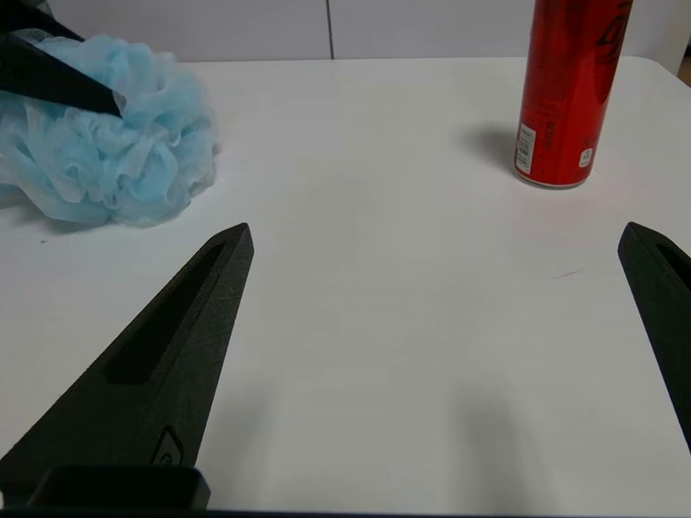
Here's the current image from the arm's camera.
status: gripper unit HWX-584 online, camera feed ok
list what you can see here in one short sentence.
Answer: a light blue mesh pouf, a red can, a white table and some black gripper fingers.
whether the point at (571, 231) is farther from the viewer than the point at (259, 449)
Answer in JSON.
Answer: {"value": true}
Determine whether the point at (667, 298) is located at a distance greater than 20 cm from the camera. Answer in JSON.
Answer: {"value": false}
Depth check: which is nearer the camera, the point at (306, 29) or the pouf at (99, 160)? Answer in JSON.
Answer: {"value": "pouf at (99, 160)"}
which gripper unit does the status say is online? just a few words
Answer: unit HWX-584
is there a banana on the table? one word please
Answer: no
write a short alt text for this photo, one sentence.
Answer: black gripper fingers reach over a white tabletop with a bath pouf and a can on it.
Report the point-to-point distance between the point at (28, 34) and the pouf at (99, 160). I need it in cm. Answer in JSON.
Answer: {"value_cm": 9.5}
